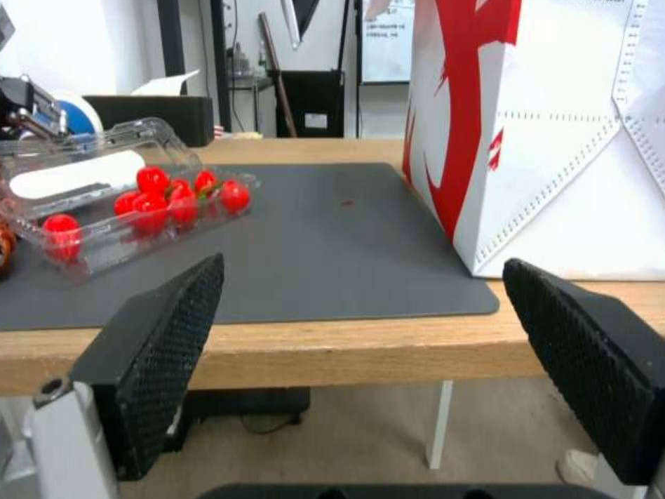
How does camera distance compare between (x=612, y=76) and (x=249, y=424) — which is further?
(x=249, y=424)

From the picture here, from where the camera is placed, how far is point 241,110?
1.824 metres

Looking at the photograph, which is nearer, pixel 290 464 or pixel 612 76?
pixel 612 76

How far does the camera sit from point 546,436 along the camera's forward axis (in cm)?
118.7

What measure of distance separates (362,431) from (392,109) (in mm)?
2033

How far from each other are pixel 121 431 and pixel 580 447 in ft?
4.890

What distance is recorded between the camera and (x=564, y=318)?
89 mm

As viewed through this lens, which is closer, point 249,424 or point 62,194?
point 62,194

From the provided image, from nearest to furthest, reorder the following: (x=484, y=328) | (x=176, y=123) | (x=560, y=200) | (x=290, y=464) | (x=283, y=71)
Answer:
(x=484, y=328), (x=560, y=200), (x=176, y=123), (x=290, y=464), (x=283, y=71)

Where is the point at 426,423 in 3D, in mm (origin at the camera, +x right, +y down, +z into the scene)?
(334, 467, 1212)

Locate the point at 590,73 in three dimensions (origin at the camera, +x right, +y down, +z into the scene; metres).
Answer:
(0.171, -0.088, 0.224)

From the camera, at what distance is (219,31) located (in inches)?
47.51

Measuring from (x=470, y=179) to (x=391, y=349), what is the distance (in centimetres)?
12.8

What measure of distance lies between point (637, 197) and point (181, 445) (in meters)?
1.224

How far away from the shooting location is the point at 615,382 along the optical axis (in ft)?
0.240

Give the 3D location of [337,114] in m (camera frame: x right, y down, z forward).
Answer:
(0.034, -0.807, 2.702)

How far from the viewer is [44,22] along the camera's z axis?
67.6 centimetres

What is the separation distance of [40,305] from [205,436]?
1.023 meters

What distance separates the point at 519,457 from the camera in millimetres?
1118

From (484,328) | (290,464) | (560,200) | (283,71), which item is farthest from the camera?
(283,71)

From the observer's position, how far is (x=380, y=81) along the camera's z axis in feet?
8.234

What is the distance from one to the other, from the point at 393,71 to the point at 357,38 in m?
0.311

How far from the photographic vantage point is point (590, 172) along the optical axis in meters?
0.241
